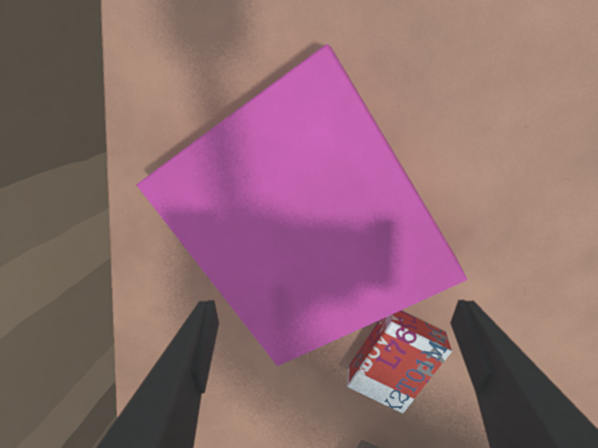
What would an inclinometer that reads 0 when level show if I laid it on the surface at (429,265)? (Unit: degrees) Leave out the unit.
0
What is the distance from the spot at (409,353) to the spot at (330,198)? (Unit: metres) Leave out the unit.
0.10
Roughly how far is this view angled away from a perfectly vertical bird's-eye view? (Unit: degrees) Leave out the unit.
23
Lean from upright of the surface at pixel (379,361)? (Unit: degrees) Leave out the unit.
90
